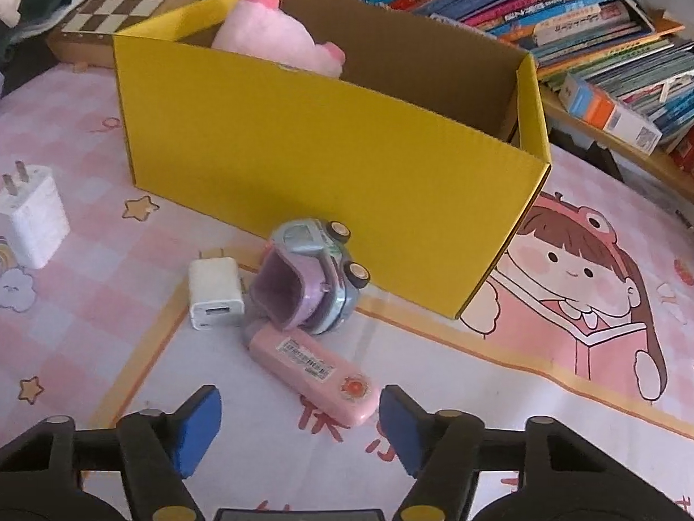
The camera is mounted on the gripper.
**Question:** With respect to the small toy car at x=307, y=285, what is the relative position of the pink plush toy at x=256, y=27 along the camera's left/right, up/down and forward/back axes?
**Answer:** Left 1.1 in, up 6.0 in, forward 0.9 in.

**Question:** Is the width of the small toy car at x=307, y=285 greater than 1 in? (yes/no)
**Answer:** Yes.

